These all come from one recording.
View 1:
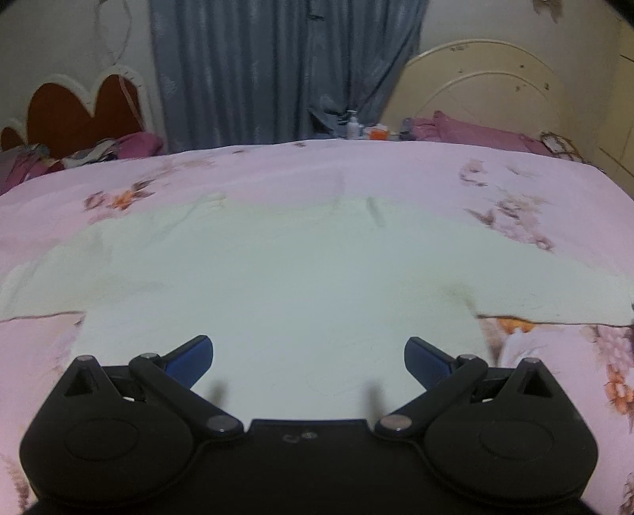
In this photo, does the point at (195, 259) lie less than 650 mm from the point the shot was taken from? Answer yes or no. yes
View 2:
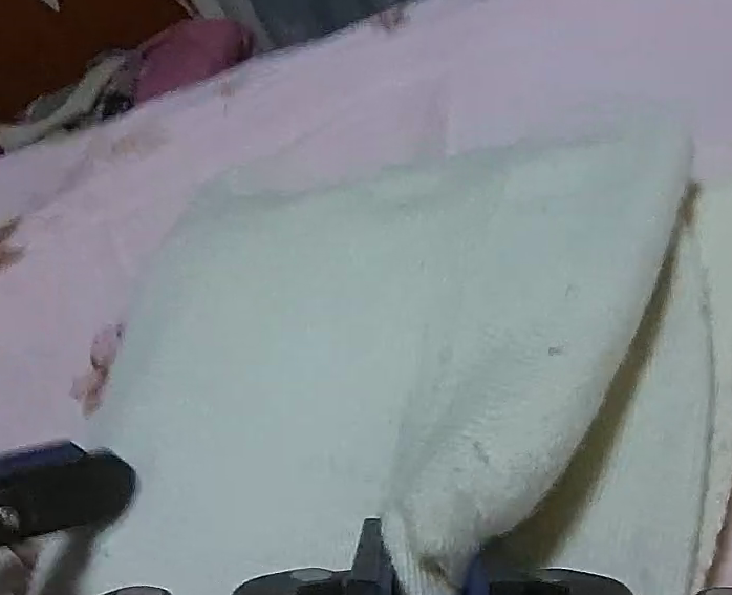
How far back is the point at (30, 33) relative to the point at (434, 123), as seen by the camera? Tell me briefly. Roughly 1427 mm farther from the camera.
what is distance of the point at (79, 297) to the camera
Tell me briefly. 375 mm from the camera.
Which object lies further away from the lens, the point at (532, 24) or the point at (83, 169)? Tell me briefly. I think the point at (83, 169).
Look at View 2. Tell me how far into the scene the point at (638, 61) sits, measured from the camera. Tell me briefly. Somewhere near 304 mm.
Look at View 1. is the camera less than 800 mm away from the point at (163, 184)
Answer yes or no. yes
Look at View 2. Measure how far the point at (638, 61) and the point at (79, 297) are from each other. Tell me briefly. It comes to 285 mm.
